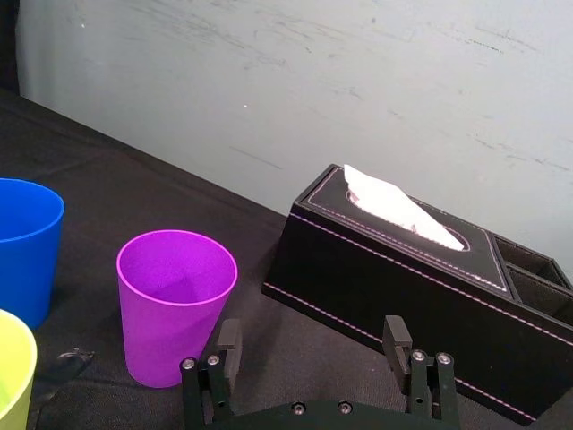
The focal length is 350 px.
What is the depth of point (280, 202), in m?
0.733
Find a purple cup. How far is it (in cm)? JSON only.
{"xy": [177, 305], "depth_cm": 16.7}
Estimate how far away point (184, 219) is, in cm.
37.2
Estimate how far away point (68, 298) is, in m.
0.247
